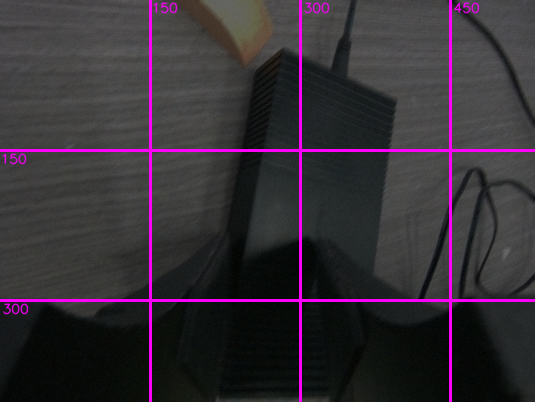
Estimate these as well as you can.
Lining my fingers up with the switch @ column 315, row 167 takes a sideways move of 1.7 centimeters right.
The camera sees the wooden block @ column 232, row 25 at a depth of 15.4 centimeters.
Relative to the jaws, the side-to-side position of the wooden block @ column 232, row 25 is 1.8 centimeters left.
